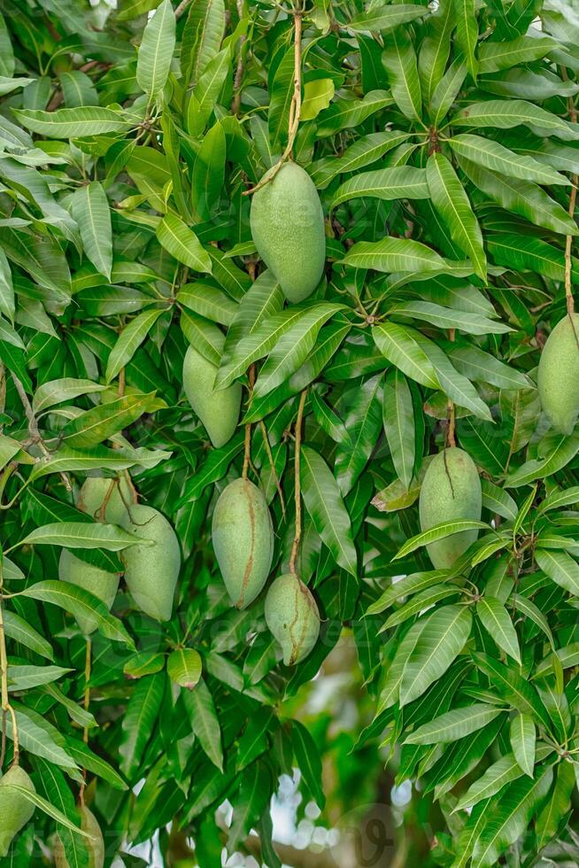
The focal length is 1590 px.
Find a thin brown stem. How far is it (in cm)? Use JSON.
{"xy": [297, 484], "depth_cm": 152.3}
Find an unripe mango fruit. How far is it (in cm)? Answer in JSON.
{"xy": [290, 229], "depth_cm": 135.3}
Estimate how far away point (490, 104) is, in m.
1.458
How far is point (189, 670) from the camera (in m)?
1.581
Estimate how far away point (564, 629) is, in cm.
154.8
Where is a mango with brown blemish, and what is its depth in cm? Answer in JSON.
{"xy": [243, 540], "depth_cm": 144.9}
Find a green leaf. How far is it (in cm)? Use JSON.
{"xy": [328, 508], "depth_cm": 151.9}
